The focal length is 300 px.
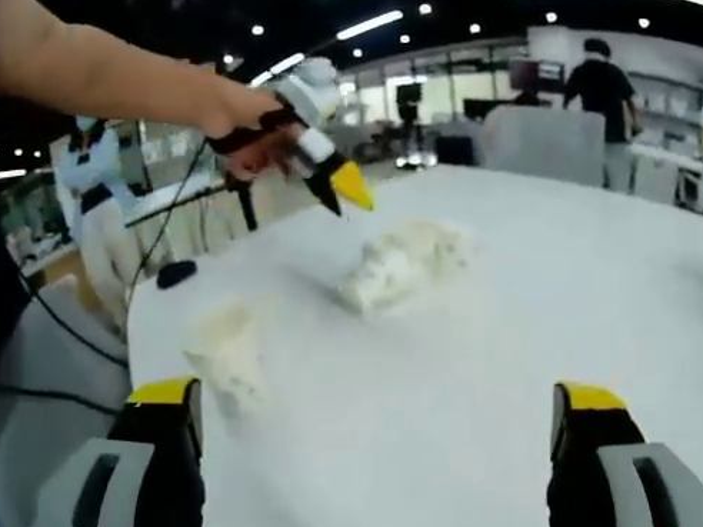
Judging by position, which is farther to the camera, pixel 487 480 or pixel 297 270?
pixel 297 270

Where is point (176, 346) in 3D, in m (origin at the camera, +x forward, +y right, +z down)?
(0.372, -0.252, 0.120)

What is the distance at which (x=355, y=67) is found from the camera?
201.21 inches

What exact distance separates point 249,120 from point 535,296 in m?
0.41

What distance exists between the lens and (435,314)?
0.36 m

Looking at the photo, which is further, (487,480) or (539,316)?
(539,316)

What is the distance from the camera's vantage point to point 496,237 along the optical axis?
0.52 metres

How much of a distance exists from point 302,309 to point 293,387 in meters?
0.14

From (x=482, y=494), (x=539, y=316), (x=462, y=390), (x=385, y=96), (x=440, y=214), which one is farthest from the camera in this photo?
(x=385, y=96)

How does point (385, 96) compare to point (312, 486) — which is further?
point (385, 96)

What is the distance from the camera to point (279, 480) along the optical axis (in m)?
0.20

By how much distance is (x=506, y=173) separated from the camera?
971mm

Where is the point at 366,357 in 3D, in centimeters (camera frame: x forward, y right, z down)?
(31.9, 1.5, 10.3)

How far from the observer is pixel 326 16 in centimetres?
339.7

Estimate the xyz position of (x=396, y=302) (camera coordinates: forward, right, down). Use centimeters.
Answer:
(40.1, 6.0, 5.2)

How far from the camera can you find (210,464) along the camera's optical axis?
21.0cm

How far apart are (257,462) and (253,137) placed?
0.32m

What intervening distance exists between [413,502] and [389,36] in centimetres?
643.2

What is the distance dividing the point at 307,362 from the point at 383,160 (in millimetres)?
5819

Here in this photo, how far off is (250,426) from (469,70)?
6138mm

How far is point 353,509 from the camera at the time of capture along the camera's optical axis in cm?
17.1

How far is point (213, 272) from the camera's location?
574 millimetres

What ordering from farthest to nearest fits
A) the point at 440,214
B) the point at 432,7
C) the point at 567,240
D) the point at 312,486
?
the point at 432,7
the point at 440,214
the point at 567,240
the point at 312,486
